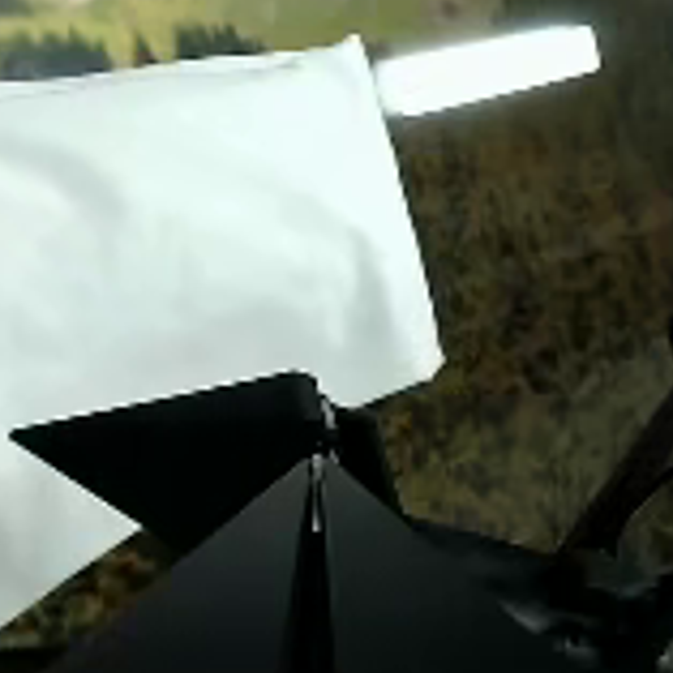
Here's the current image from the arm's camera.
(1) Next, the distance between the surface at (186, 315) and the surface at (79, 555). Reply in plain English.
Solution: Somewhere around 109 mm.
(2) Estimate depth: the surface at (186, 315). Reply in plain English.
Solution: It's 438 mm away.
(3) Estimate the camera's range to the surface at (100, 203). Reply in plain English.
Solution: The surface at (100, 203) sits about 417 mm away.
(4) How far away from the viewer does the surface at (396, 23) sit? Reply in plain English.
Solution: About 537 mm from the camera.
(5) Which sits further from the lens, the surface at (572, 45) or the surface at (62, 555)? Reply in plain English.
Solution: The surface at (572, 45) is the more distant one.
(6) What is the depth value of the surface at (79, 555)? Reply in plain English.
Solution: Depth: 400 mm.
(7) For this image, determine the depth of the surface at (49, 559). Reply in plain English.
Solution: 392 mm, roughly.
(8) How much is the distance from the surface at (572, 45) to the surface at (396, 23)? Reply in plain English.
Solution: Around 146 mm, point to point.
